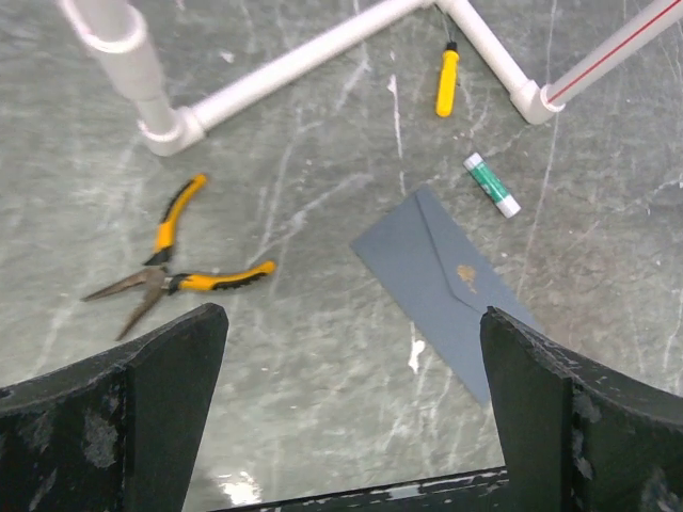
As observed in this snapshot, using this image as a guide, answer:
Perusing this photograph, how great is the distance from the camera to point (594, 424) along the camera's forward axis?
0.07 metres

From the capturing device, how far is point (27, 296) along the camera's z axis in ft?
1.33

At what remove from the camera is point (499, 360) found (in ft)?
0.41

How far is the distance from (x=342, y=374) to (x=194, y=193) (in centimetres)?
22.2

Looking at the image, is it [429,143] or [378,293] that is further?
[429,143]

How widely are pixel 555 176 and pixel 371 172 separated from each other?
233 millimetres

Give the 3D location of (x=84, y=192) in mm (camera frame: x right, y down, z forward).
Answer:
(-230, -57, 428)

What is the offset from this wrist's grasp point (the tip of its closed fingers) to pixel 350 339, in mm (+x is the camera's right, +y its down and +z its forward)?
(6, 64, 307)

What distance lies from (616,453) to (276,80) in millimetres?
462

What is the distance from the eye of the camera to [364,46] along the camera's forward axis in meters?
0.52

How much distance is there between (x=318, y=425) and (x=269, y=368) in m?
0.07

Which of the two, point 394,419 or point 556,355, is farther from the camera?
point 394,419

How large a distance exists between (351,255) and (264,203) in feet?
0.33

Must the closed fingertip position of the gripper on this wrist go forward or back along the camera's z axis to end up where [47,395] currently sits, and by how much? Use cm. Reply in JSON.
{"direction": "back", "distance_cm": 7.0}

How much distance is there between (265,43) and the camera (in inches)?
19.36

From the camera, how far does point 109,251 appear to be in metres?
0.42

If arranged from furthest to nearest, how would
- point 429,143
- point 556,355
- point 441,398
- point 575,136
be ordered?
point 575,136 → point 429,143 → point 441,398 → point 556,355

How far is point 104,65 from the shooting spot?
0.29 metres

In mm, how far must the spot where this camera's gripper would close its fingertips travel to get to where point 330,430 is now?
323

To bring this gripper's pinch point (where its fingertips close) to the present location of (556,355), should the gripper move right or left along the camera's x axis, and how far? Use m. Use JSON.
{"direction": "right", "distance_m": 0.043}

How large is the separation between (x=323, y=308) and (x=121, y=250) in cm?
19.2

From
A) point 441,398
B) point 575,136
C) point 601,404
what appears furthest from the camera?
point 575,136

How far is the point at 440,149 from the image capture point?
515mm

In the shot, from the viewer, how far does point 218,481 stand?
41.0 cm

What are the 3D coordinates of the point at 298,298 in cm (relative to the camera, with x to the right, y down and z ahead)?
(-4.1, 4.1, 45.2)

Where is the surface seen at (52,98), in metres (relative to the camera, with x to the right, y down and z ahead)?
(-0.263, -0.144, 0.437)

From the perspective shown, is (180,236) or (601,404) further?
(180,236)
